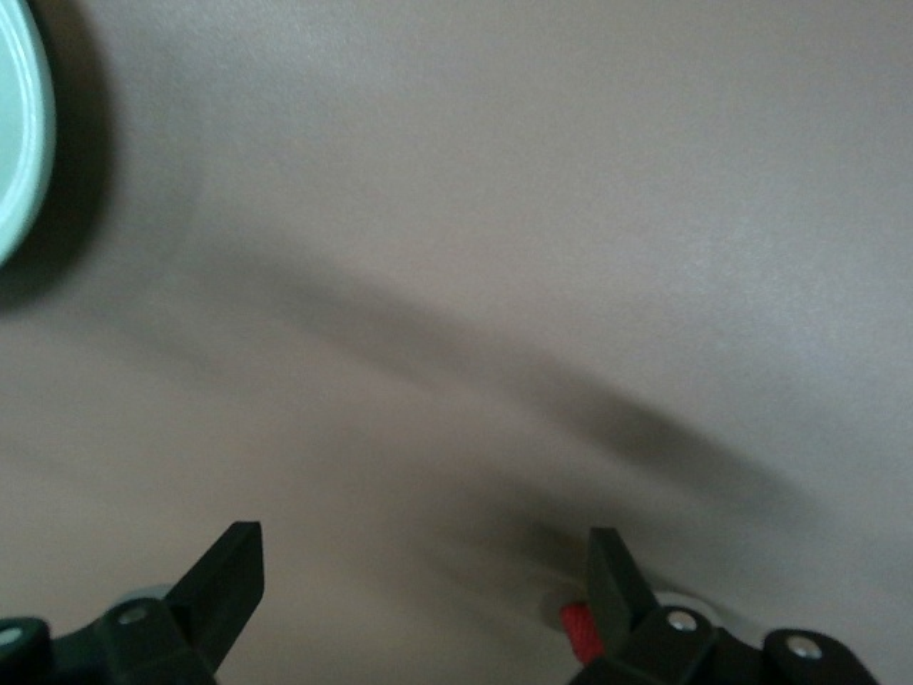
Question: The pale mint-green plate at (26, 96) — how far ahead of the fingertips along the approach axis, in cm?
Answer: 6.7 centimeters from the fingertips.

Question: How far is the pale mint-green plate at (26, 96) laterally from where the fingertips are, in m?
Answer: Approximately 0.162 meters to the left.

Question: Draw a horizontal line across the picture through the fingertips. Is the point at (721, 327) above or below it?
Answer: In the picture, the point at (721, 327) is above the fingertips.

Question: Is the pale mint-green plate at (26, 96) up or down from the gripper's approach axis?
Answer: Move up.

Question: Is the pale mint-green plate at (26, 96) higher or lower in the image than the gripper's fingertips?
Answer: In the image, the pale mint-green plate at (26, 96) appears higher than the gripper's fingertips.

